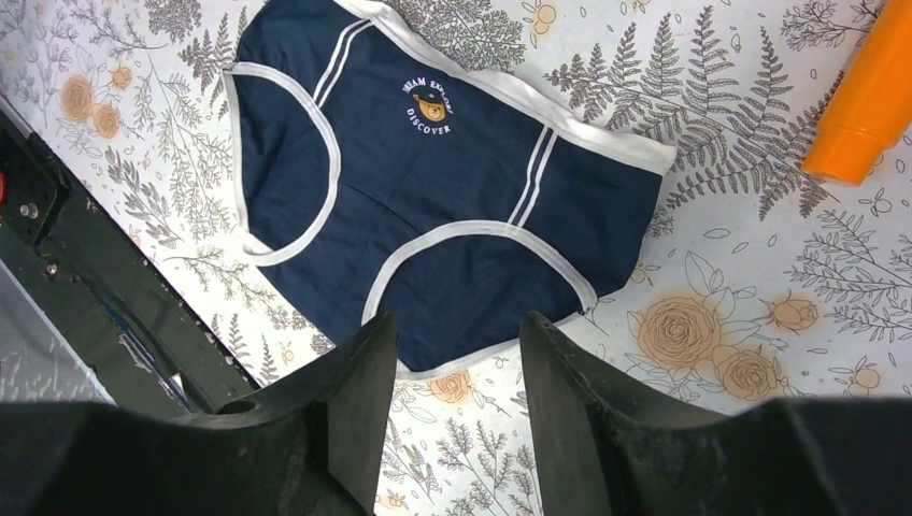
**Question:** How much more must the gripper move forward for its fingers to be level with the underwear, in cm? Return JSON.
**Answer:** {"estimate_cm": 13.3}

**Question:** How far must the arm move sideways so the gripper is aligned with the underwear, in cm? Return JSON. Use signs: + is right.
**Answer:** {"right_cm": -0.9}

